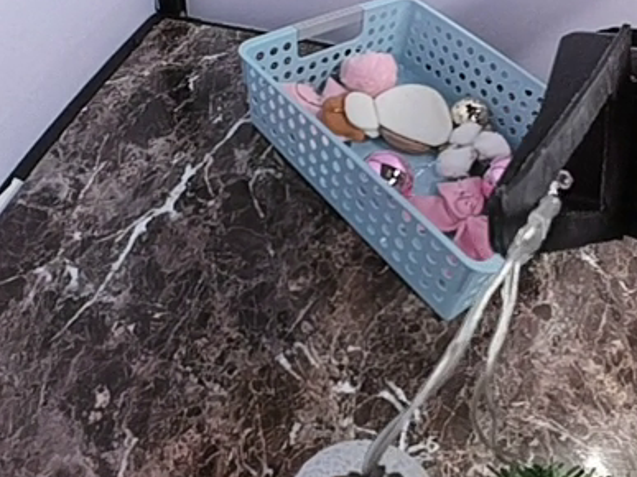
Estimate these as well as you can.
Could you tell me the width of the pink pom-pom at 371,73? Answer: 5.5 cm
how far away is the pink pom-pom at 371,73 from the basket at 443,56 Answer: 8.2 cm
